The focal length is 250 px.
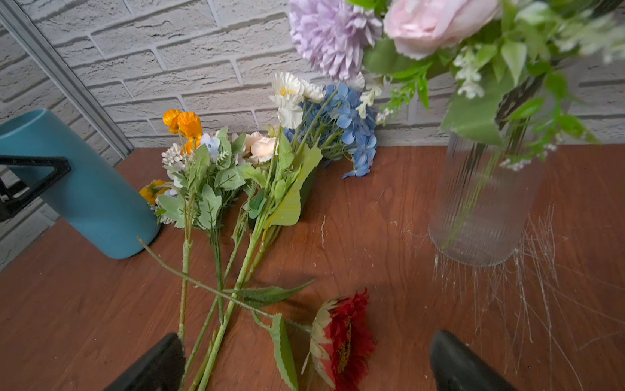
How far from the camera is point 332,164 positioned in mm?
434

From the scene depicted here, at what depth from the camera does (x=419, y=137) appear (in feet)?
1.409

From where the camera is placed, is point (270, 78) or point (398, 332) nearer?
point (398, 332)

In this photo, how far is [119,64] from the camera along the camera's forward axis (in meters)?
0.490

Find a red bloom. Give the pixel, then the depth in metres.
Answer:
[345, 347], 0.214 metres

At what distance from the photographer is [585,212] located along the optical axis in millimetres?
278

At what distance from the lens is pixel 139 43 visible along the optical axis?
1.467 ft

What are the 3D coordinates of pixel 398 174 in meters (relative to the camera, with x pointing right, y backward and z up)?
(0.129, -0.384, 0.029)

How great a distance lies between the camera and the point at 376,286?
28.1cm

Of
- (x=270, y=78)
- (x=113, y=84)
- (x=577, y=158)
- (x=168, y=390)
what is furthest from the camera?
(x=113, y=84)

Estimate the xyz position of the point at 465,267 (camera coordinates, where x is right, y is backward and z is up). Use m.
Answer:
(0.164, -0.271, -0.072)

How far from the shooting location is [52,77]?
0.568 meters

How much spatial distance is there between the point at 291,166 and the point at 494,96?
0.884 ft

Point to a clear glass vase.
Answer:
[482, 215]

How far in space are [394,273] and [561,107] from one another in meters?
0.210

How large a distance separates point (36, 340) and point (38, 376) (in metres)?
0.063

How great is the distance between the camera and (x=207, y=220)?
366 mm

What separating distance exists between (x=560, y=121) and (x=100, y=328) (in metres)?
0.498

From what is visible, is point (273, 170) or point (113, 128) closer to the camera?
point (273, 170)
